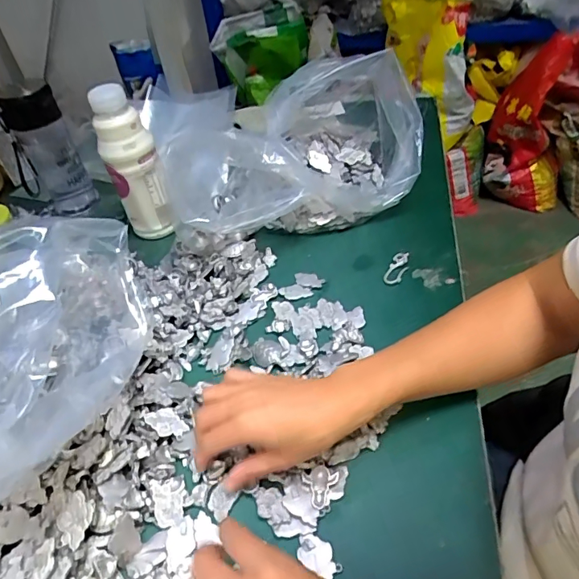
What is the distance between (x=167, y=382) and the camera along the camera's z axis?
448 millimetres

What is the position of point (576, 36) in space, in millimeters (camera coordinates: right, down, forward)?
(901, -795, 1467)

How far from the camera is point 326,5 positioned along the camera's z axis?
1732mm

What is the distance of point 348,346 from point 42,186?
1.881 ft

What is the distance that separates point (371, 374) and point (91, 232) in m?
0.272

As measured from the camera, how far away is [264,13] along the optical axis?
68.09 inches

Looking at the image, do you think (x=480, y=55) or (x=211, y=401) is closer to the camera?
(x=211, y=401)

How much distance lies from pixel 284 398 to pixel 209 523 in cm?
11.7

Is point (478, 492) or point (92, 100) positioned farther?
point (92, 100)

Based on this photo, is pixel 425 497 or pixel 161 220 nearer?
pixel 425 497

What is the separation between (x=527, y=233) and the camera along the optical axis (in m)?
1.636

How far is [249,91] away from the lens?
1650 mm

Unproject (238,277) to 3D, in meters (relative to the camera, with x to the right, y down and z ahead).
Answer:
(-0.061, -0.015, 0.556)

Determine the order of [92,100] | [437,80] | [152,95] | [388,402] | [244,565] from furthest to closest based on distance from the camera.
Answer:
[437,80] > [152,95] > [92,100] > [388,402] > [244,565]

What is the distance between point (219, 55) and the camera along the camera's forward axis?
1.668 metres

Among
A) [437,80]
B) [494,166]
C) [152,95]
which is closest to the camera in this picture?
[152,95]

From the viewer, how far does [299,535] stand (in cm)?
35.1

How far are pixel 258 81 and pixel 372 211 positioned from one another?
4.210 feet

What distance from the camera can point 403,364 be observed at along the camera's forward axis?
37.1 centimetres

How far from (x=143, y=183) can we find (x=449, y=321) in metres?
0.408

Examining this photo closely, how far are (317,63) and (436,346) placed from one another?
40.5 cm

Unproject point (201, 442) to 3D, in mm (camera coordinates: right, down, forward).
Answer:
(-69, 121, 368)

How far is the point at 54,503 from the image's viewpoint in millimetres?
347
